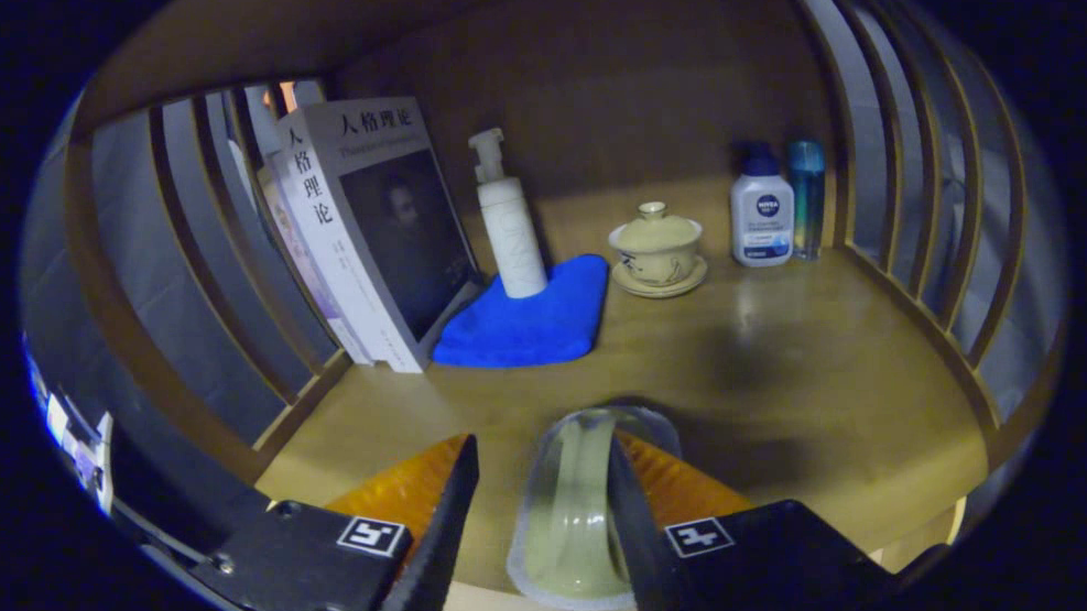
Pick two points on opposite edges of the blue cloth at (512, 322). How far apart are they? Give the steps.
True span ≈ 13.8 cm
Edge pixels: (440, 340), (601, 301)
Apparent span = √((601 − 440)² + (340 − 301)²) = 166 px
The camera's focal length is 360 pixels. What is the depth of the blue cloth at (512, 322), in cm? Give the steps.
Depth = focal length × true span ÷ apparent span = 360 × 13.8 ÷ 166 = 29.9 cm
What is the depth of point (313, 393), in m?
0.27
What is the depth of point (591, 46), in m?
0.24
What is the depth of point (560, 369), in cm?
25.1
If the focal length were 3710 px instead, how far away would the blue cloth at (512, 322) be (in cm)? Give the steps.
Depth = focal length × true span ÷ apparent span = 3710 × 13.8 ÷ 166 = 308.4 cm
